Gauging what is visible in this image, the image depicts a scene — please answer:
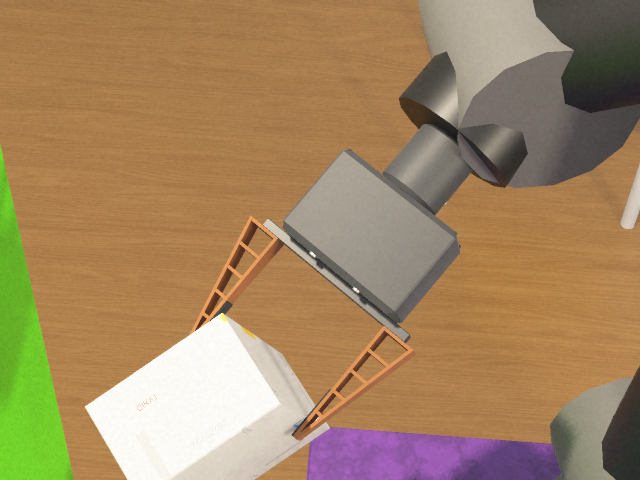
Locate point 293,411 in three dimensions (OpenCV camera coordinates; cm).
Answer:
(-1.5, 9.5, 68.5)

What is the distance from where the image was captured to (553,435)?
0.926 metres

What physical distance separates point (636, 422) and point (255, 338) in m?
0.267

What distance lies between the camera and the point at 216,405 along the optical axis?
0.653 meters

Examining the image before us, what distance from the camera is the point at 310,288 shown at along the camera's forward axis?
2.363 meters

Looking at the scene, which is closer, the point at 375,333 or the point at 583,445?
the point at 583,445

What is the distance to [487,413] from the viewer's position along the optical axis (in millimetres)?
2189

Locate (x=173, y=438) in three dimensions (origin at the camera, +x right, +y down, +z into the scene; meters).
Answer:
(-0.077, 0.105, 0.653)

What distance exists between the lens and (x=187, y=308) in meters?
2.320

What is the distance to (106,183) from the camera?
2527mm

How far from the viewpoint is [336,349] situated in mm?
2270

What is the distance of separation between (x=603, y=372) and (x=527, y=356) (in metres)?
0.140

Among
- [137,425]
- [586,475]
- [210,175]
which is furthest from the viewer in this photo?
[210,175]

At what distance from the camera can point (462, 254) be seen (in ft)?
7.985

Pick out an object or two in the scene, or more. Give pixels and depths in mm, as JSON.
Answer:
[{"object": "box", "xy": [206, 409], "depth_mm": 653}]

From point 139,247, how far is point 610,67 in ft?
5.993

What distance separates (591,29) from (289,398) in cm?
26.4

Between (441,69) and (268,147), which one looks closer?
(441,69)
